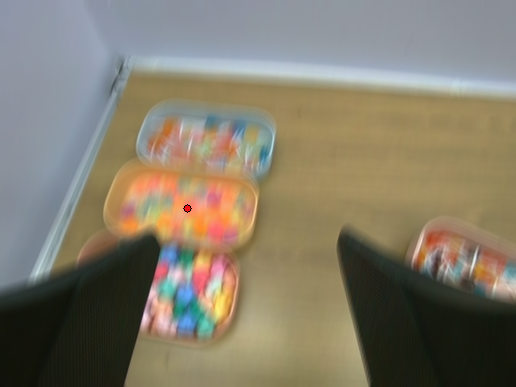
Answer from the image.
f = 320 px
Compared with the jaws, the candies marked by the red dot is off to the left.
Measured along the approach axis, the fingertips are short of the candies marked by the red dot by 17.7 cm.
